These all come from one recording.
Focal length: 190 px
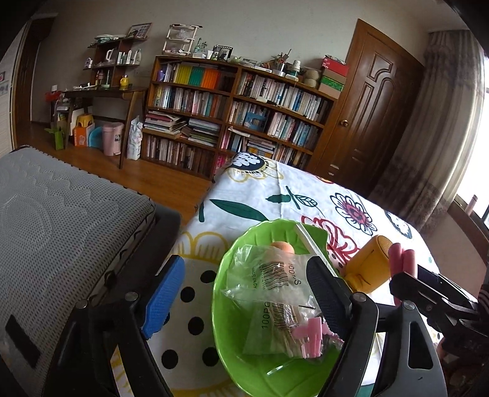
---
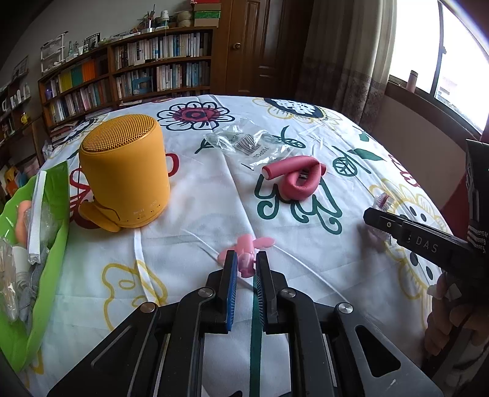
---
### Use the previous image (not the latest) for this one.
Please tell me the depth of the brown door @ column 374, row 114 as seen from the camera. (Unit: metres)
Around 1.41 metres.

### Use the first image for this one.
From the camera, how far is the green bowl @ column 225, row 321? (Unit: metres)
Estimated at 0.15 metres.

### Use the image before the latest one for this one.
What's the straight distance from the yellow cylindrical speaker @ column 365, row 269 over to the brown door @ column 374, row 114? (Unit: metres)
Looks like 1.86 metres.

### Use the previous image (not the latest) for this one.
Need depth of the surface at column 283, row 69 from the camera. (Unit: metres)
That's 1.28 metres.

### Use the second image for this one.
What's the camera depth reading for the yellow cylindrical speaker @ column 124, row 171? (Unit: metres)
It's 0.10 metres away.

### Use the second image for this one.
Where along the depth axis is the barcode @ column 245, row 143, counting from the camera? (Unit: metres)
Approximately 0.24 metres.

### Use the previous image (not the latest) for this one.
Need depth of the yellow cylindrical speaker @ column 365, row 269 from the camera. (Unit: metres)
That's 0.22 metres.

